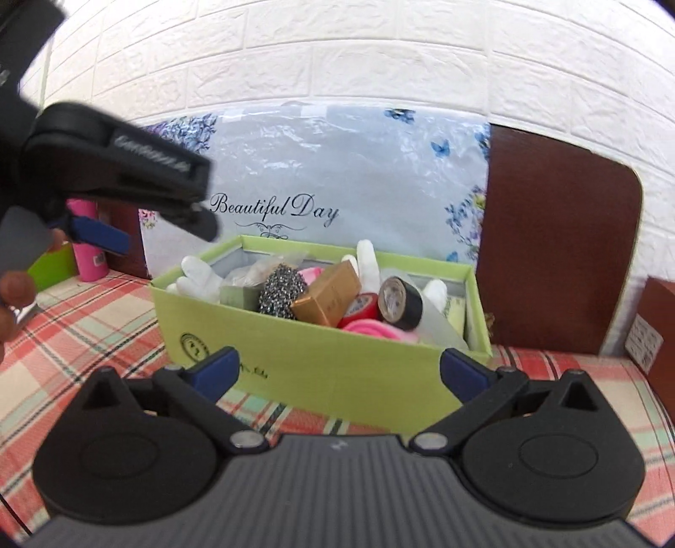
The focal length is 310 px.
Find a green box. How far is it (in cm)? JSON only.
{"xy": [331, 372], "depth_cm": 20.7}
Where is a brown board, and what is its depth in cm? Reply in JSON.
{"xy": [563, 208], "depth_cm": 26.3}
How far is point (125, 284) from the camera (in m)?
0.429
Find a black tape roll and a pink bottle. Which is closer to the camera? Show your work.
Black tape roll: pixel (399, 301), depth ≈ 23.0 cm
Pink bottle: pixel (90, 259), depth ≈ 43.6 cm
Compare the depths: 23.0 < 43.6
Closer: black tape roll
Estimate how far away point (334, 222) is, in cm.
34.1
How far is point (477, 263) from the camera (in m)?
0.312
